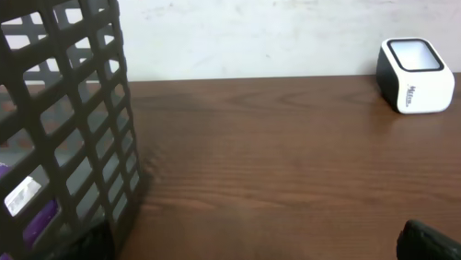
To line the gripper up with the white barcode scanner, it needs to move two hundred forty-four millimetres right.
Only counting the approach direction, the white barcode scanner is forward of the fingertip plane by three hundred sixty-six millimetres.
